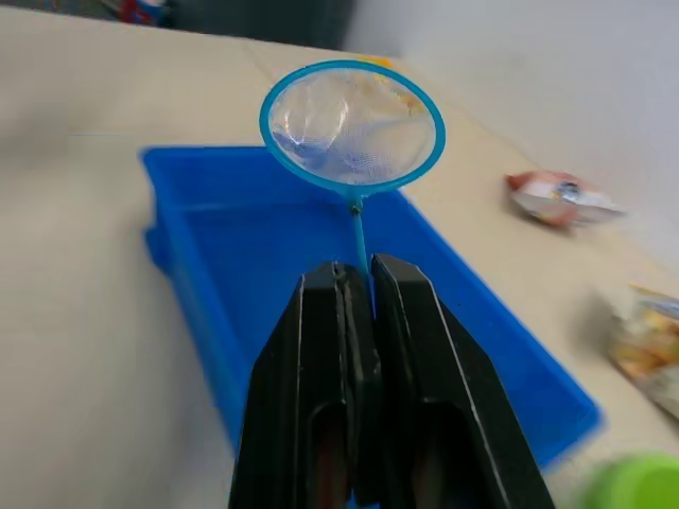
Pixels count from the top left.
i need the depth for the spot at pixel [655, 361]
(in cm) The camera sees the spot at pixel [655, 361] at a depth of 39.1 cm.
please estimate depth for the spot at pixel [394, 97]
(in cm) From where the picture was taken, the spot at pixel [394, 97] is about 17.6 cm away.
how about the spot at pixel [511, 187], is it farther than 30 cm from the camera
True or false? true
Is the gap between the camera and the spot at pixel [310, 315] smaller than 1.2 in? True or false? false
